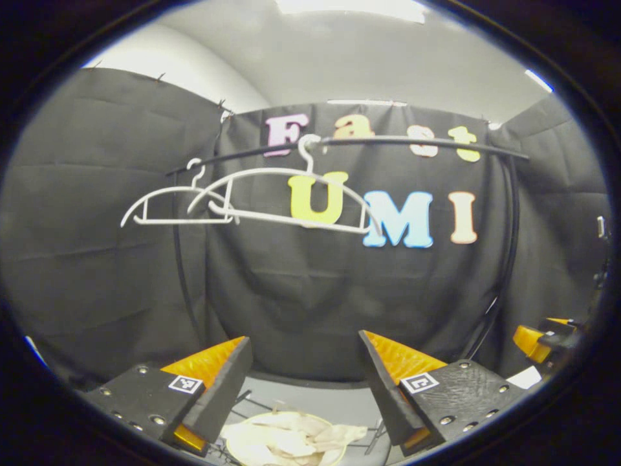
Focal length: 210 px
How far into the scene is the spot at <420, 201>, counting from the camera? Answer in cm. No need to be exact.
It's roughly 92 cm from the lens.
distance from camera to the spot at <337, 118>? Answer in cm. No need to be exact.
The depth is 100 cm.
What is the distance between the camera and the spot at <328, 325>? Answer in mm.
Close to 997 mm.
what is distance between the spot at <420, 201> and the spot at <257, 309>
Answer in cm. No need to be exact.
~108 cm
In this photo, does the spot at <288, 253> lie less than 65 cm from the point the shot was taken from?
no
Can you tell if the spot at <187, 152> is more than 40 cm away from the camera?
yes
